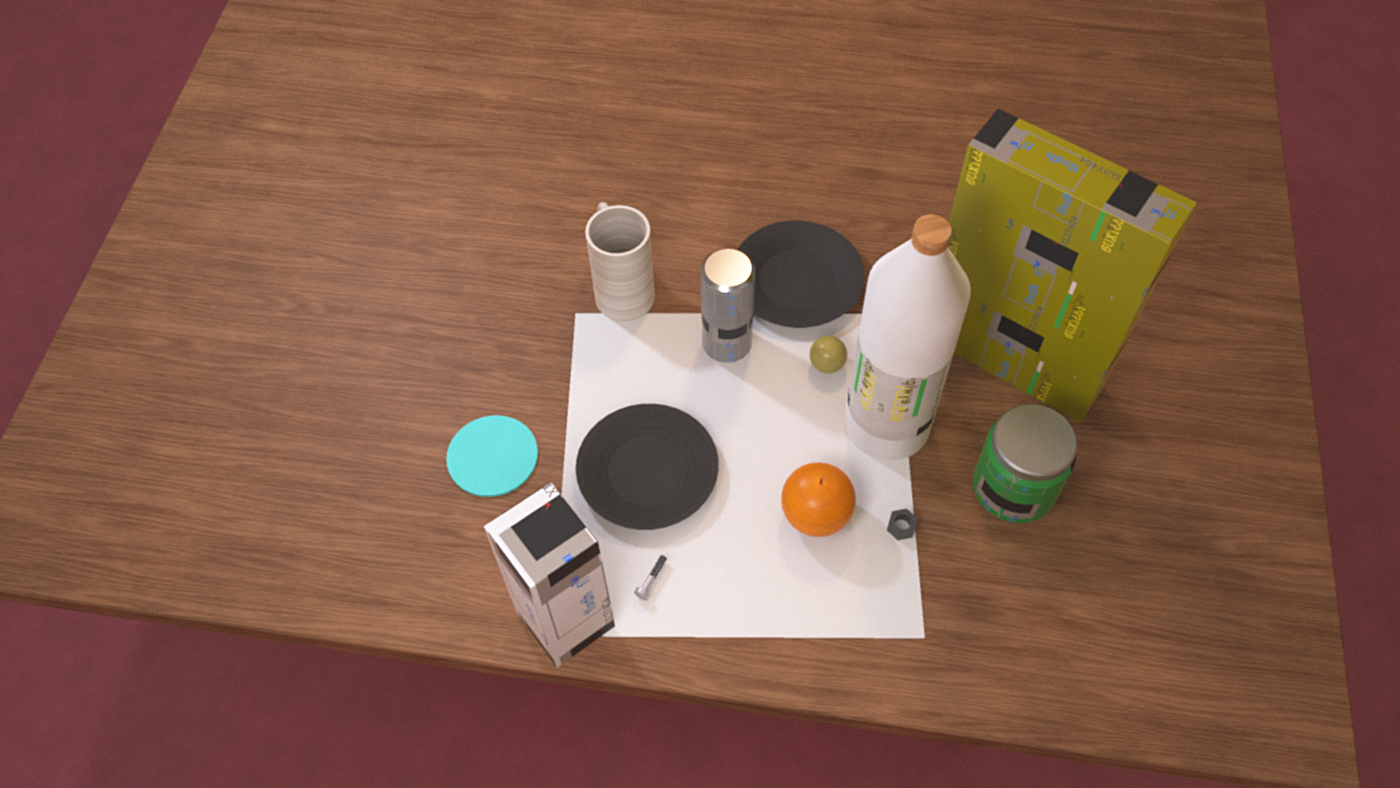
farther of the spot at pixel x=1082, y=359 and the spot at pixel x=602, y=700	the spot at pixel x=602, y=700
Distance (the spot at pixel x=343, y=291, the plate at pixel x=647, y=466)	0.41 m
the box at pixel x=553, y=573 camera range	0.97 m
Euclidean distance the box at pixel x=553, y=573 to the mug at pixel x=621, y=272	0.39 m
